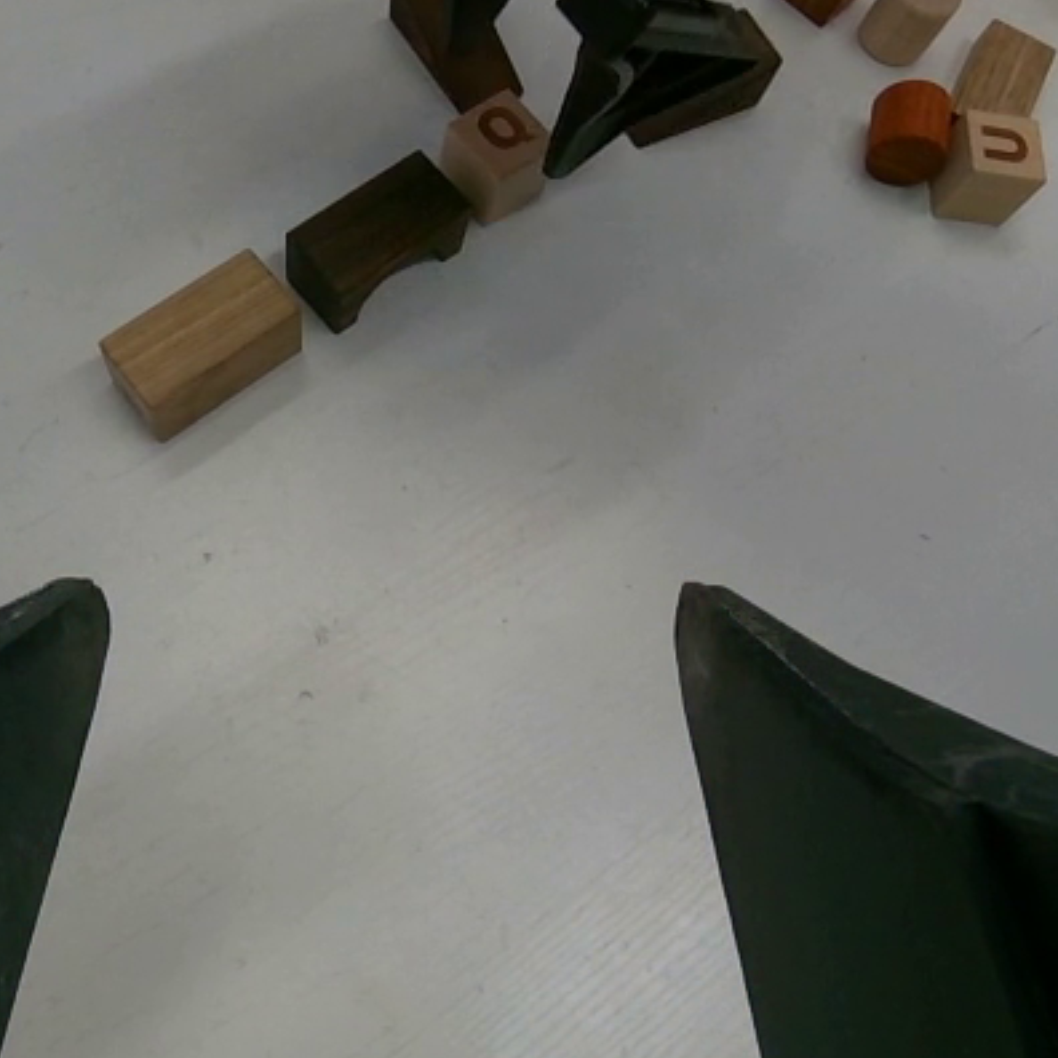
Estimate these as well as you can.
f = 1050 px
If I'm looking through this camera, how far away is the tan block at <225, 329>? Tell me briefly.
Approximately 0.337 metres.
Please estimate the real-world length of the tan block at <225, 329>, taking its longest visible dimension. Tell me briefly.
Around 0.061 metres long.
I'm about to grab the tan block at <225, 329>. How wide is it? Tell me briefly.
Approximately 0.037 metres.
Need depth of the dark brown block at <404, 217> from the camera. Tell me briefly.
The dark brown block at <404, 217> sits about 0.360 metres away.
